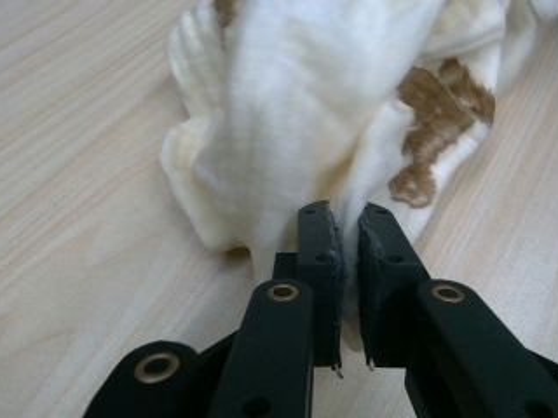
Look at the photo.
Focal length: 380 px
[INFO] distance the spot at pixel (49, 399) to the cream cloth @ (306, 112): 11.8 centimeters
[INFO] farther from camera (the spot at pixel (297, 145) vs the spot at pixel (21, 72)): The spot at pixel (21, 72)
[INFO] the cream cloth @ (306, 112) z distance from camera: 9.5 centimeters
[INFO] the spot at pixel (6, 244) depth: 14.7 centimeters
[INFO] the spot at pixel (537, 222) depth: 14.4 centimeters
